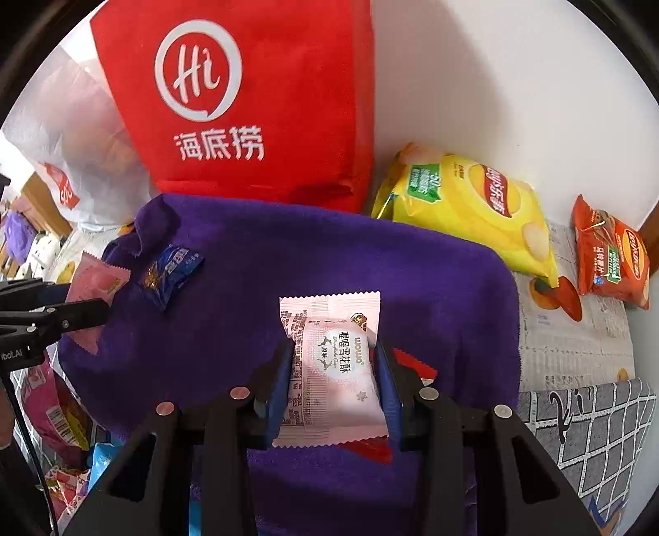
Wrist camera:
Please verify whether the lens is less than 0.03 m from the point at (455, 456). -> no
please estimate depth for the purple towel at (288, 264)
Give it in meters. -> 0.195 m
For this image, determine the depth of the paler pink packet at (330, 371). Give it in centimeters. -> 9.9 cm
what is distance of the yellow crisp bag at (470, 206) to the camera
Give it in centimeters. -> 17.8 cm
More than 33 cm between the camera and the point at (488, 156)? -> no
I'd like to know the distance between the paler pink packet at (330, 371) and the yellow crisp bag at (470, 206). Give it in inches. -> 6.6 in
